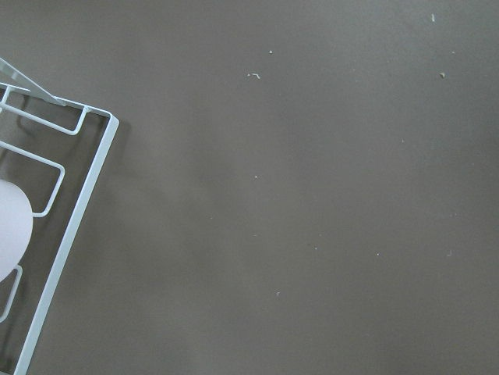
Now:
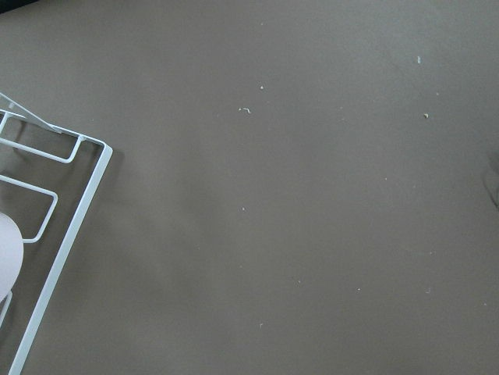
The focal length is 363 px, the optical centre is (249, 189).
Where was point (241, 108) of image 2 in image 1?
[250, 74]
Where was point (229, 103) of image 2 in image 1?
[237, 69]
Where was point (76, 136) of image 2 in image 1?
[81, 108]
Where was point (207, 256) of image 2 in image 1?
[221, 226]
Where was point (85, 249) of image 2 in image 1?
[95, 223]
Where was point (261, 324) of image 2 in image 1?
[278, 293]
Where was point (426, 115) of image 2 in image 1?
[443, 74]
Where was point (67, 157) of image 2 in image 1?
[73, 129]
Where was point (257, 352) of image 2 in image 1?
[275, 321]
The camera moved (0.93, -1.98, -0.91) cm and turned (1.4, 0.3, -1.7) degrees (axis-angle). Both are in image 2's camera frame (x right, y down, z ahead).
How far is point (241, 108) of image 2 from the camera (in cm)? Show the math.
Same point in image 1: (250, 74)
Lens distortion: small
Corrected for the turn = (250, 74) rotated by (-1.4, -0.3, 1.7) degrees = (251, 84)
Shift in y = 84 - 108 = -24 px
Pixels from centre = 84 - 189 = -105 px
Depth = (focal length × move down - pixels from centre × move ahead) / shift = (363 × (-1.98) - (-105) × (-0.91)) / (-24) = (-718.74 - 95.55) / (-24) = -814.29 / (-24) = 33.9 cm
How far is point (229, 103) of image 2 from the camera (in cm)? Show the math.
Same point in image 1: (237, 69)
Lens distortion: small
Corrected for the turn = (237, 69) rotated by (-1.4, -0.3, 1.7) degrees = (239, 78)
Shift in y = 78 - 103 = -25 px
Pixels from centre = 78 - 189 = -111 px
Depth = (focal length × move down - pixels from centre × move ahead) / shift = (363 × (-1.98) - (-111) × (-0.91)) / (-25) = (-718.74 - 101.01) / (-25) = -819.75 / (-25) = 32.8 cm
